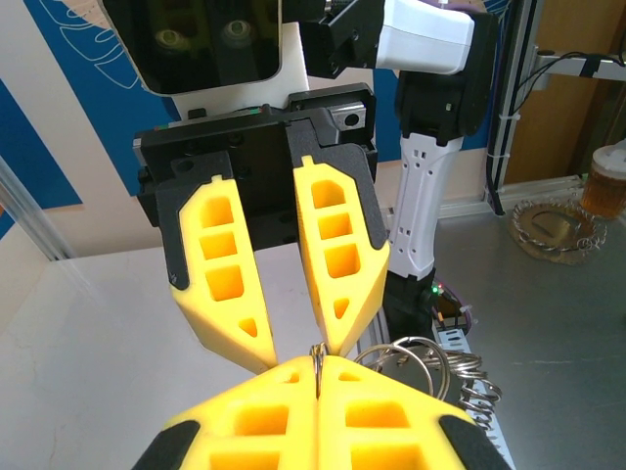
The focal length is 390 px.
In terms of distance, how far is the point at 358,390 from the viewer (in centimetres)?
7.4

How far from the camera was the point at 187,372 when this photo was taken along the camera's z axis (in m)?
0.64

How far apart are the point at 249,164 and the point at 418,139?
1.120ft

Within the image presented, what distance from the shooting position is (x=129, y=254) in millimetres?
898

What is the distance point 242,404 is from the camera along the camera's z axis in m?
0.07

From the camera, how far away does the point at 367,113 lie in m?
0.16

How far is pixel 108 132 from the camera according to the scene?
2.452 ft

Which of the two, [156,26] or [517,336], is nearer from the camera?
[156,26]

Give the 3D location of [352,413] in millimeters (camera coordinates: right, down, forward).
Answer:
(7, 34, 72)

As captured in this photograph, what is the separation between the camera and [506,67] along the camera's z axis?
0.67m

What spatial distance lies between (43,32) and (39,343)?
559mm

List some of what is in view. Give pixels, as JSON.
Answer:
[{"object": "glass", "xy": [606, 180]}, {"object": "keyring", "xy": [318, 361]}, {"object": "wire dish", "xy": [553, 228]}]

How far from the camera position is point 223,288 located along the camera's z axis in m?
0.12

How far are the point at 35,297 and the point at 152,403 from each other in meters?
0.44

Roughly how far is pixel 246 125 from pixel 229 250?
0.05m

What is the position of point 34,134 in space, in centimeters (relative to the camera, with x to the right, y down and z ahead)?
(-54.5, -19.5, 74.3)

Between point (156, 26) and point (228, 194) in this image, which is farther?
point (228, 194)

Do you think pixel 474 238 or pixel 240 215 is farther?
pixel 474 238
